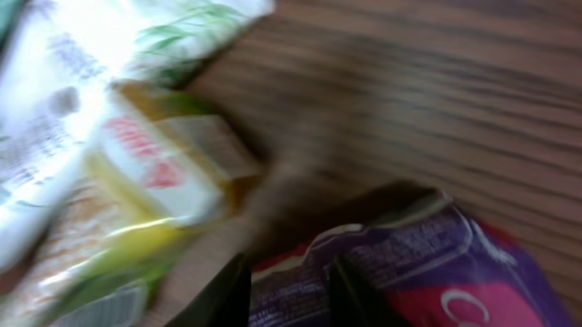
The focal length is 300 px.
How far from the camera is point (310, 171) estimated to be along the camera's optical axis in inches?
5.39

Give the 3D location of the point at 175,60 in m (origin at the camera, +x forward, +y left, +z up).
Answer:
(0.121, 0.046, 0.042)

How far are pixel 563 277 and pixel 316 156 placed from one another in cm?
11.7

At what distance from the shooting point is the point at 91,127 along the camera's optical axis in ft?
0.37

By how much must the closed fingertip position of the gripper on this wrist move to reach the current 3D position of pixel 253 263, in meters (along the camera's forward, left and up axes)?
(0.054, 0.017, -0.017)

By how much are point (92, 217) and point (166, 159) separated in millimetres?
30

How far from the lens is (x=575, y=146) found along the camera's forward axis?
0.12m

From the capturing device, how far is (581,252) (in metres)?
0.12

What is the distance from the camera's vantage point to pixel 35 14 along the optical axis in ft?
0.36

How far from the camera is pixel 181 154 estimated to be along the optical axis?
0.09 m

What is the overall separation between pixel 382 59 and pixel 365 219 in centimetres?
7.1

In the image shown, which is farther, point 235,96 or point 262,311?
point 235,96

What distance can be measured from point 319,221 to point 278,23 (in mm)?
92

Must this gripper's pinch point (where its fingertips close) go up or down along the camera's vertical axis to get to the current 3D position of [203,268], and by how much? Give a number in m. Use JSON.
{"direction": "down", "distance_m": 0.021}

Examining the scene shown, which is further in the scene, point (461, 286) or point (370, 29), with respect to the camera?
point (370, 29)

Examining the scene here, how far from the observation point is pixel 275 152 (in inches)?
5.45

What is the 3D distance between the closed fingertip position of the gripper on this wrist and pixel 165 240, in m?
0.04

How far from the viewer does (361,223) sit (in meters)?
0.14

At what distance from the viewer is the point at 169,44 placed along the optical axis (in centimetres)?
11.6

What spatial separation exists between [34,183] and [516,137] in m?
0.20

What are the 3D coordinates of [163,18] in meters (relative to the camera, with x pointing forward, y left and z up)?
(0.112, 0.048, 0.055)

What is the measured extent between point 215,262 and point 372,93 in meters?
0.11

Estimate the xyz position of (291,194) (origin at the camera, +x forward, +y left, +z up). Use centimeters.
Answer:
(14.0, -0.2, -1.5)

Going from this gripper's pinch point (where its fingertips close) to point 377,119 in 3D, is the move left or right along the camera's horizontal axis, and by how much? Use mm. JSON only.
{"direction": "right", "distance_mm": 39}

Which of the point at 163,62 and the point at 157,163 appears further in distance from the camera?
the point at 163,62
